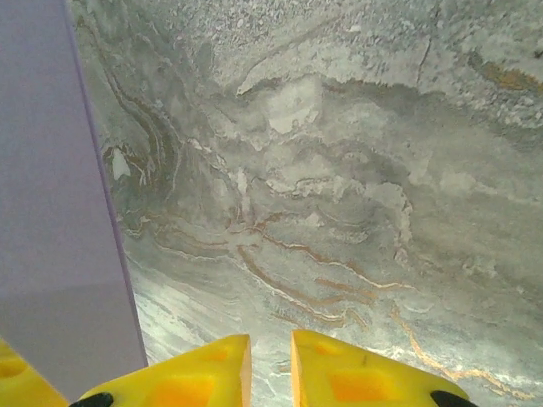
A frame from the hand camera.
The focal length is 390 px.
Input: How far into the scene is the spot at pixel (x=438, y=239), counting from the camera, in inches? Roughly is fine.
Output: about 4 inches
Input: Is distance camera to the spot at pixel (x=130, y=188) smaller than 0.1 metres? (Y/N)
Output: N
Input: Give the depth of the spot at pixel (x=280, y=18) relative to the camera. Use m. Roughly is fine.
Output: about 0.13 metres
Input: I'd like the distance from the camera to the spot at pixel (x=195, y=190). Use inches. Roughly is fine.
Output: about 7 inches
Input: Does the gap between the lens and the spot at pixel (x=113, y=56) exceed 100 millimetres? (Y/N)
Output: Y
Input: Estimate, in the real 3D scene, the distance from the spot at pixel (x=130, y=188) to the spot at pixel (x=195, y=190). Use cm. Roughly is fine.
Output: about 6 centimetres
